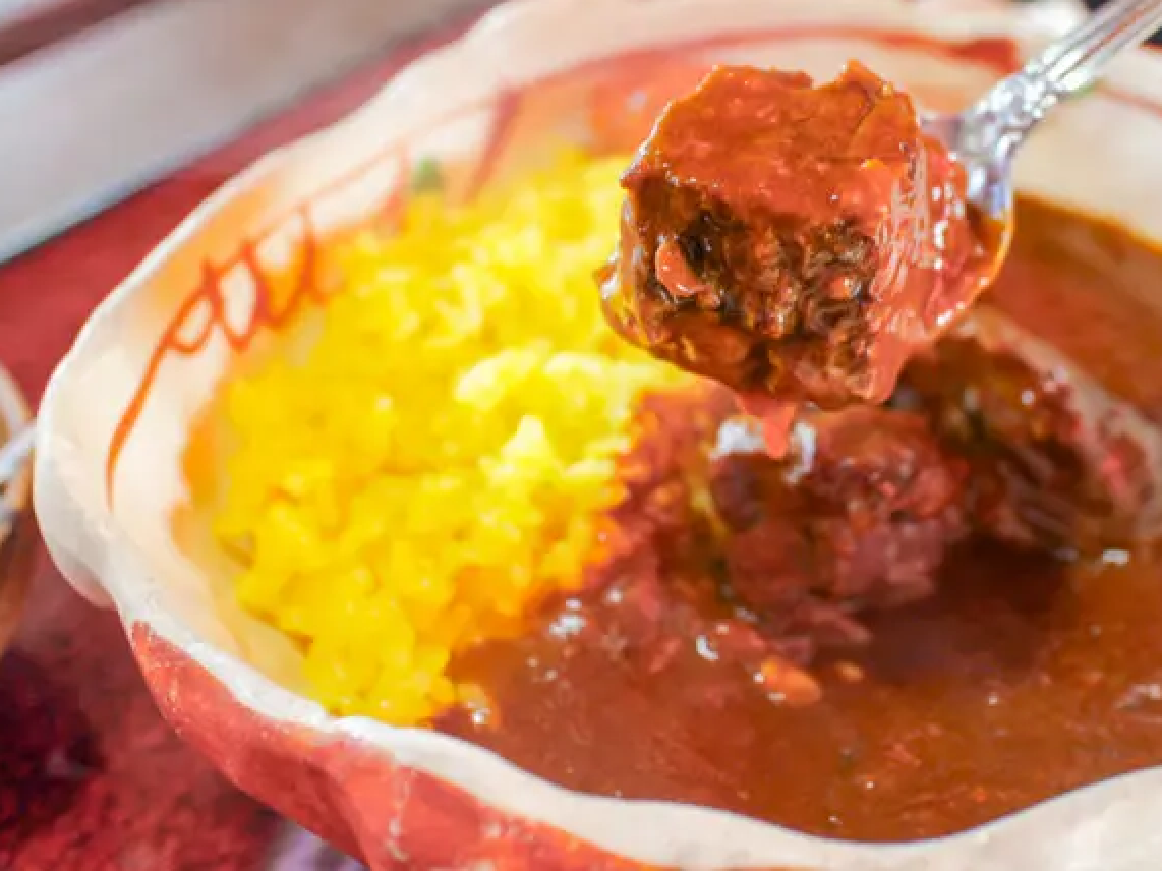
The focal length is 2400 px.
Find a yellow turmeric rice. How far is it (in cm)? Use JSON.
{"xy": [438, 440], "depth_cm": 40.4}
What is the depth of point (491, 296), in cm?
42.6
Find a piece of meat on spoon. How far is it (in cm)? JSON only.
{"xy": [792, 239], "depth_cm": 34.2}
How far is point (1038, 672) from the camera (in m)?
0.382
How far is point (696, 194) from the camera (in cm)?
34.3
